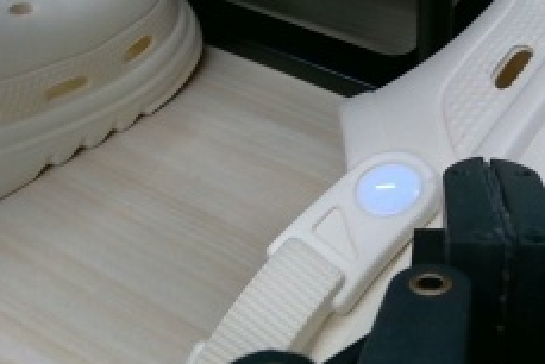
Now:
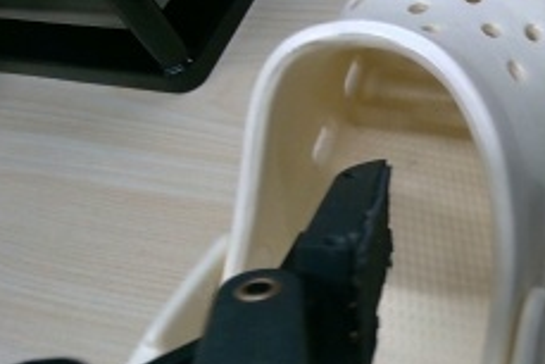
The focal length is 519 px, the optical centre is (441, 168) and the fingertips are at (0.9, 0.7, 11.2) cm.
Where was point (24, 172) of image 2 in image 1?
[268, 158]
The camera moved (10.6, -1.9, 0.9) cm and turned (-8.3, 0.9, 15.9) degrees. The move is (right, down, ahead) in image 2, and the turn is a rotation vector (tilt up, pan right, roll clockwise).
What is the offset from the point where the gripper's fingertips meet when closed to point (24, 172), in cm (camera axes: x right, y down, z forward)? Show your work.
In image 1: (268, 158)
Lens distortion: small
With the camera's turn undone = (268, 158) rotated by (8.3, -0.9, -15.9) degrees = (251, 133)
Shift in x = 251 − 24 = 227 px
Pixels from centre = 251 − 441 = -190 px
Depth = (focal length × move right − pixels from centre × move ahead) / shift = (519 × 10.6 − (-190) × 0.9) / 227 = (5501.4 − (-171)) / 227 = 5672.4 / 227 = 25.0 cm
Right of the camera ≈ -20.3 cm
Down from the camera ≈ 0.2 cm
Offset = (right, down, depth) − fingertips = (-20.3, 0.2, 25.0) − (0.9, 0.7, 11.2) = (-21.2, -0.5, 13.8) cm
Between the fingers? no
